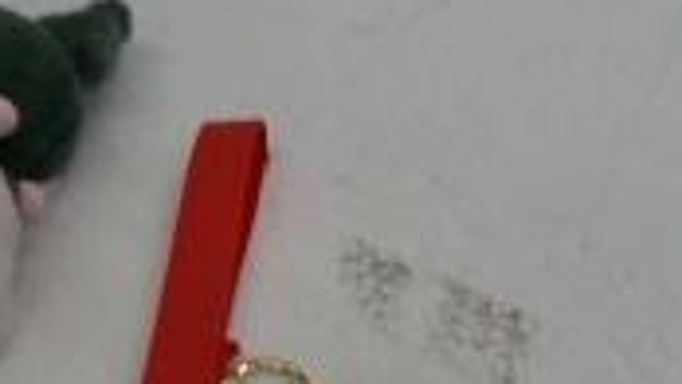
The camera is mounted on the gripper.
* **the point at (401, 221) z distance from camera:** 22.6 centimeters.
* **the point at (119, 295) depth (from camera):** 21.0 centimeters.
* **range delta the point at (366, 146) minus the point at (217, 323):** 5.3 centimeters.
* **the point at (268, 280) range from camera:** 21.2 centimeters.
* **the point at (268, 280) to the point at (319, 260) straight line:** 1.4 centimeters.
* **the point at (319, 260) depth:** 21.7 centimeters.
* **point-to-point distance the point at (119, 295)–the point at (562, 233):** 11.3 centimeters.
